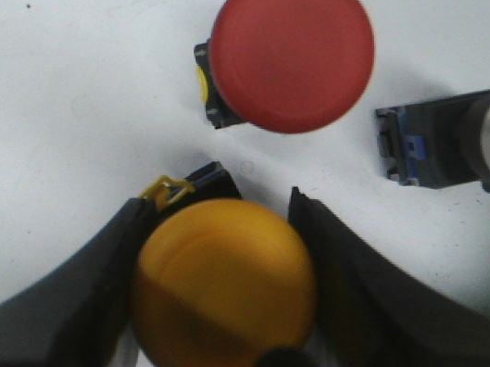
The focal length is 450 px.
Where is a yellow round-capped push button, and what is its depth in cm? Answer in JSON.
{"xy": [224, 284], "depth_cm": 9.6}
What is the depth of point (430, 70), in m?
0.182
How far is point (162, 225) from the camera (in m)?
0.103
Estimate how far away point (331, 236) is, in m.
0.099
